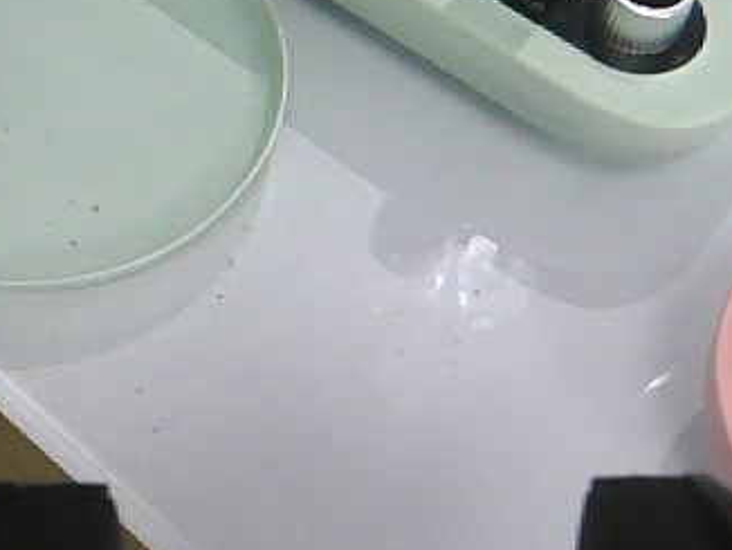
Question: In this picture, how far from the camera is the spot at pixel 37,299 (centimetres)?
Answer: 39.5

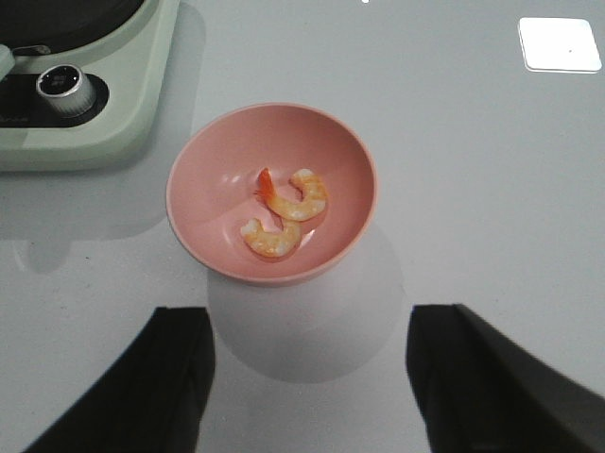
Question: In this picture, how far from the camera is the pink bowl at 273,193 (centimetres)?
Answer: 33.7

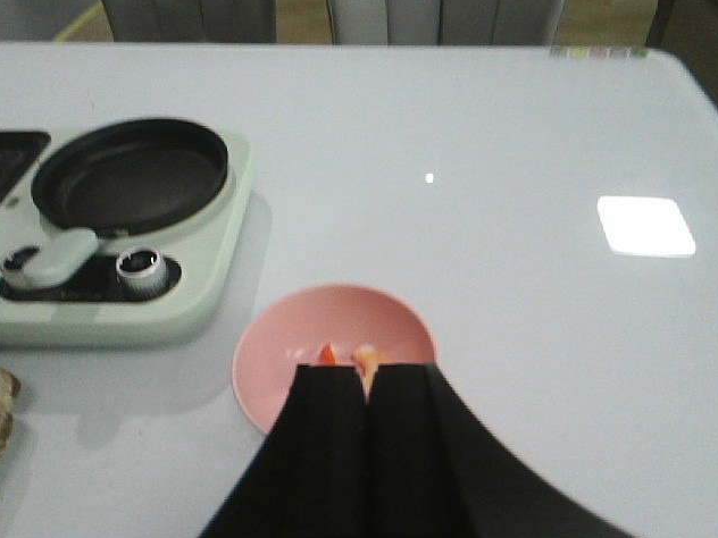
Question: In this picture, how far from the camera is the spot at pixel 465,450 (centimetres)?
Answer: 8.4

